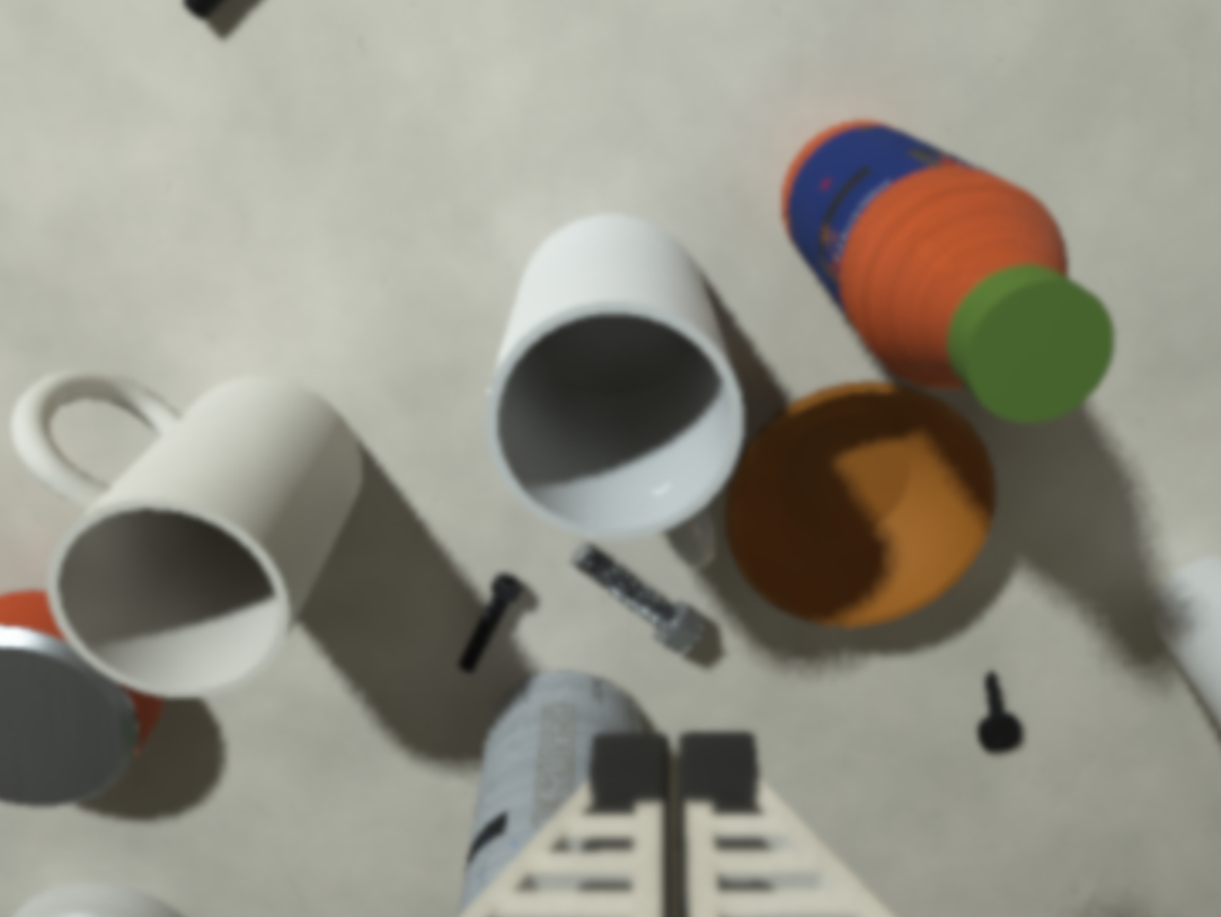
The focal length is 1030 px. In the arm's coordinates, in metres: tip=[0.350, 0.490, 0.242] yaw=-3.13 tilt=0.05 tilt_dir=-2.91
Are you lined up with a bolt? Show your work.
Bolt: pixel (640, 600)
Going straight down, the gripper lands at: (629, 243)
Gap right in the picture: about 0.000 m
Gap up in the picture: about -0.139 m
Picture right, in the arm's axes = (cos(yaw), sin(yaw)) = (cos(-3.13), sin(-3.13)) = (-1.000, -0.012)
Picture up, in the arm's axes = (-sin(yaw), cos(yaw)) = (0.012, -1.000)
Move = gap right * picture right + gap up * picture up = 0.000 * (-1.000, -0.012) + (-0.139) * (0.012, -1.000) = (-0.002, 0.139) m
Target = tip + move = (0.350, 0.490) + (-0.002, 0.139) = (0.348, 0.629) m
Length of the move = sqrt((-0.002)^2 + 0.139^2) = 0.139 m
Lined up (within 0.02 m)? 0.139 >= 0.02, so no
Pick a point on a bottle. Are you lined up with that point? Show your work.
Bottle: pixel (945, 272)
Going straight down, the gripper lands at: (629, 243)
Gap right in the picture: about 0.067 m
Gap up in the picture: about 0.023 m (as if seen from straight overhead; perspective puts the point's pixel below the landing spot)
Picture right, in the arm's axes = (cos(yaw), sin(yaw)) = (cos(-3.13), sin(-3.13)) = (-1.000, -0.012)
Picture up, in the arm's axes = (-sin(yaw), cos(yaw)) = (0.012, -1.000)
Move = gap right * picture right + gap up * picture up = 0.067 * (-1.000, -0.012) + 0.023 * (0.012, -1.000) = (-0.067, -0.024) m
Target = tip + move = (0.350, 0.490) + (-0.067, -0.024) = (0.283, 0.466) m
Length of the move = sqrt((-0.067)^2 + (-0.024)^2) = 0.071 m
Lined up (within 0.02 m)? 0.071 >= 0.02, so no
